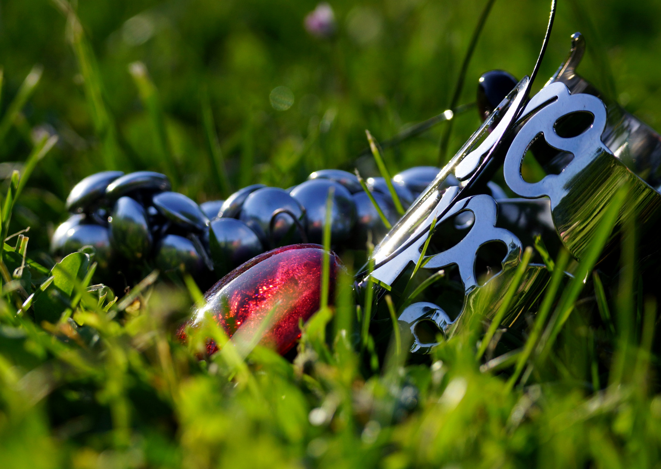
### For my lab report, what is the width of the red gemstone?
0.015 m

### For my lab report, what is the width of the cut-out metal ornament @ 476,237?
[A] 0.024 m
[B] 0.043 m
A

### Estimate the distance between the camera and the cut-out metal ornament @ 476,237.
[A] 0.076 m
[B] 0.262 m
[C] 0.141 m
C

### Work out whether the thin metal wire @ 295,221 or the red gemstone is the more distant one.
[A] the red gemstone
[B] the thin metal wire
B

